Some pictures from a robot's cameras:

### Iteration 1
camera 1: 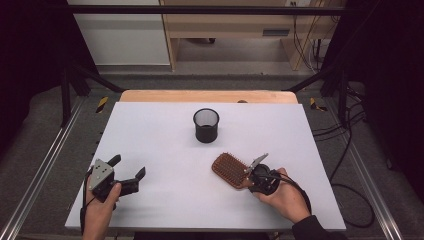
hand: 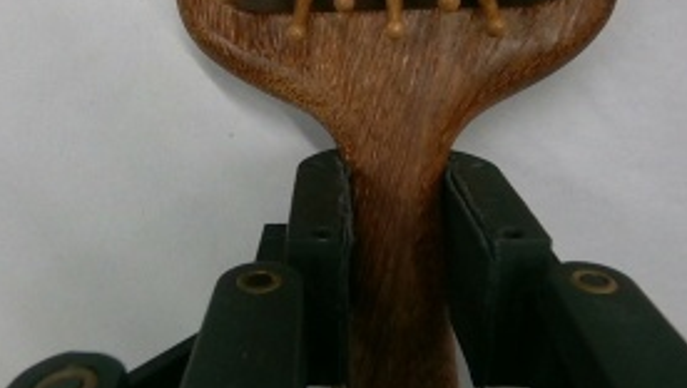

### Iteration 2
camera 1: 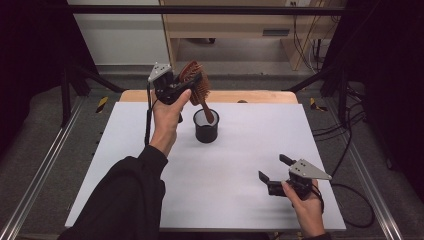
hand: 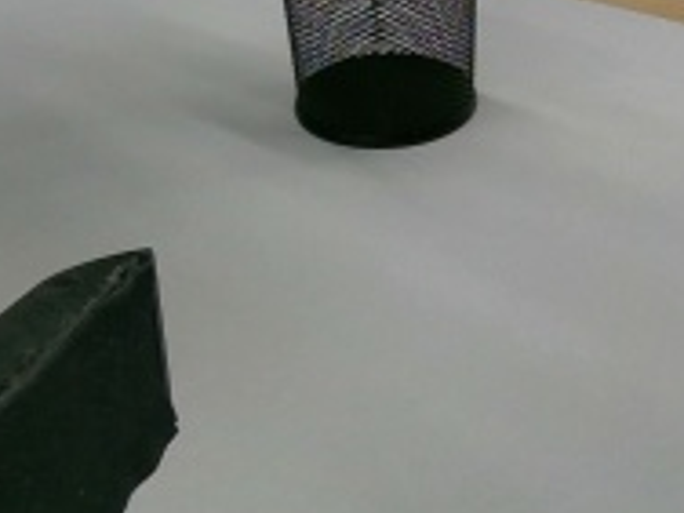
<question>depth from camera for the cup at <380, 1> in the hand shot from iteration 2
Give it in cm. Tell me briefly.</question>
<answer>Maybe 29.6 centimetres.</answer>
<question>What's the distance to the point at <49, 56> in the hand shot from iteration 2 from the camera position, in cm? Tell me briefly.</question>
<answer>Somewhere near 43.9 centimetres.</answer>
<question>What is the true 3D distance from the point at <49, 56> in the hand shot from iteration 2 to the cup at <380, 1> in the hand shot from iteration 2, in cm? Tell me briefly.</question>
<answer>Best guess: 22.1 centimetres.</answer>
